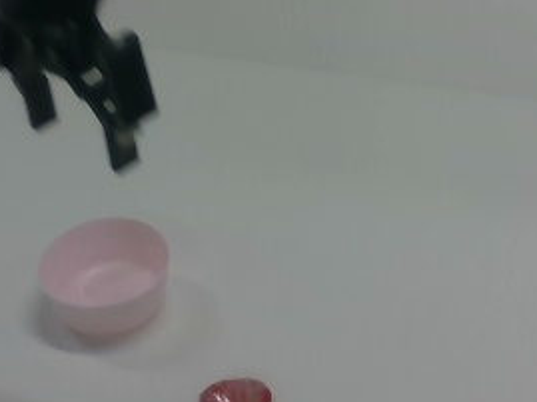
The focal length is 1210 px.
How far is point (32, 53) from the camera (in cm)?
82.7
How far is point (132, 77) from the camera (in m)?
0.78
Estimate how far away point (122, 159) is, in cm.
81.5
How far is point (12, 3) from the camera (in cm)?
76.8
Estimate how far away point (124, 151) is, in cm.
81.2
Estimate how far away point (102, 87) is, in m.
0.80
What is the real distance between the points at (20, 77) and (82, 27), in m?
0.10
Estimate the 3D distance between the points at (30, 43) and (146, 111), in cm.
9.3
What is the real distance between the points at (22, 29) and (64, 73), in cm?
5.1
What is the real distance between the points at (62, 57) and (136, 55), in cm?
5.3
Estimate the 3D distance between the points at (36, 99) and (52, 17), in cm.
12.3
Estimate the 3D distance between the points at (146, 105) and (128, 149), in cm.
4.1
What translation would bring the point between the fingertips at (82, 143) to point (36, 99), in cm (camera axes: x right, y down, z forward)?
-3.4, -3.1, 1.7
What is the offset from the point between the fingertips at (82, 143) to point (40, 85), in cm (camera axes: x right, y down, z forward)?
-3.1, -4.2, 1.6
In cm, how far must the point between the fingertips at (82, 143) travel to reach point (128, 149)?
5.9
